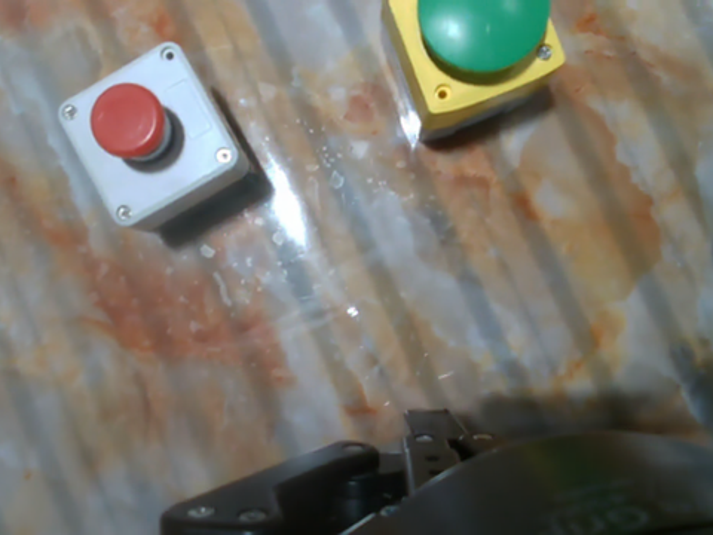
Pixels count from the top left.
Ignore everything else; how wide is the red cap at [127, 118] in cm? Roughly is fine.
3
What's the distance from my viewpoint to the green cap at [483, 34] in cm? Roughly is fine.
31
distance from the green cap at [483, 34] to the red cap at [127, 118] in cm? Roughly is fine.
17
